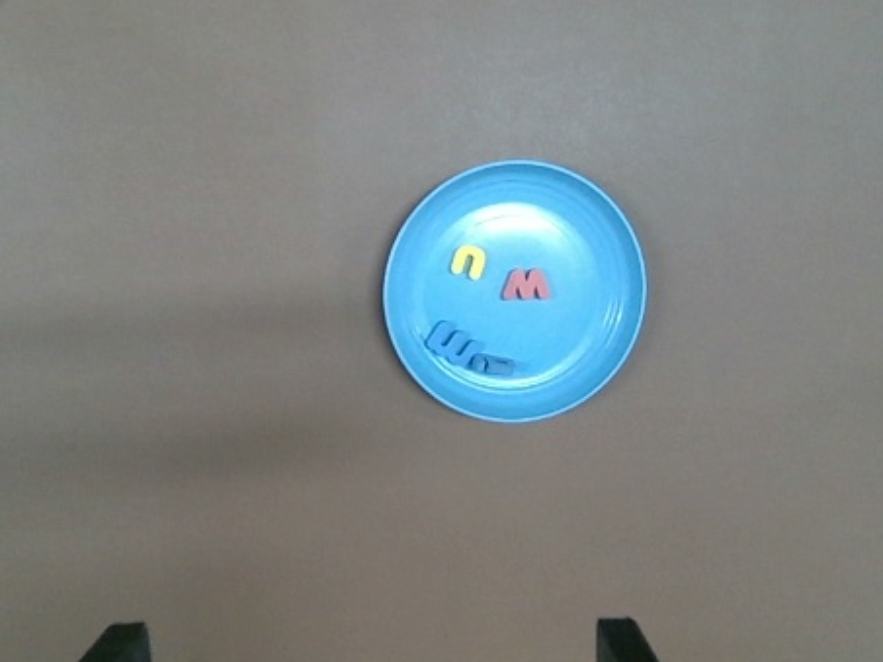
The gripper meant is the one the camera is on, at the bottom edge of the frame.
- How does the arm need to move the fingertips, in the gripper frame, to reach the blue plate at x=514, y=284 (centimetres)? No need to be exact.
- 8 cm right; 7 cm up; 43 cm forward.
